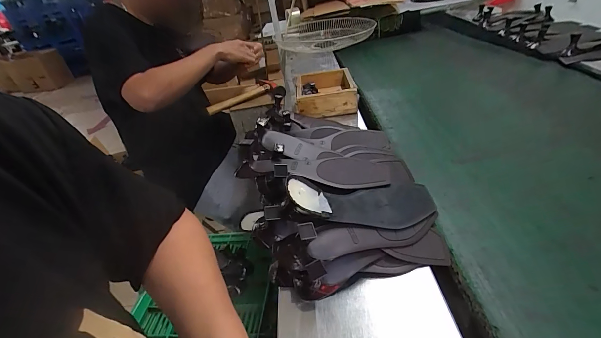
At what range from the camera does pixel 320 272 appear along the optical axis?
0.345 m

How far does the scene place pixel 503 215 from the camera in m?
0.465

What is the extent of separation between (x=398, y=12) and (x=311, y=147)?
4.513ft

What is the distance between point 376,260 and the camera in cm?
39.0

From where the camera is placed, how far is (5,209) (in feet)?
0.546

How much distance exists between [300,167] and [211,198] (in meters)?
0.495

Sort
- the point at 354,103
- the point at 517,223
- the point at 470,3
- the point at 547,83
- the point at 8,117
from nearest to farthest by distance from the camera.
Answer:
the point at 8,117
the point at 517,223
the point at 354,103
the point at 547,83
the point at 470,3

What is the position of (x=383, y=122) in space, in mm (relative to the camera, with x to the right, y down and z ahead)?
(204, -115, 756)

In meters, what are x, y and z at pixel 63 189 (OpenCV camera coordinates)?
(-0.158, 0.014, 0.204)

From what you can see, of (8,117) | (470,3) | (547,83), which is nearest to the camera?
(8,117)

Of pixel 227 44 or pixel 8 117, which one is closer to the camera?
pixel 8 117

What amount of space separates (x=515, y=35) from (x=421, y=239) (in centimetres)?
104.3

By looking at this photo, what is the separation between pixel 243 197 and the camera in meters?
0.901

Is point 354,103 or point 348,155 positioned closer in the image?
point 348,155

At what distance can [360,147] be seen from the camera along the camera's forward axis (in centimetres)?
55.0

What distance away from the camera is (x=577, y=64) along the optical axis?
33.05 inches

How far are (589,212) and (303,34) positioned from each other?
1.500 metres

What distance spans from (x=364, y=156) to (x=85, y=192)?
0.399 meters

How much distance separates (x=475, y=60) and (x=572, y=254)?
2.713ft

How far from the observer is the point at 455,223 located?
46.1 centimetres

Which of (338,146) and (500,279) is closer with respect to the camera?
(500,279)

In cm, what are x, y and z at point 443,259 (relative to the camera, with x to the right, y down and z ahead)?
(18.5, 11.8, 39.8)

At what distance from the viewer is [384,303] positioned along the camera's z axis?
0.362 m
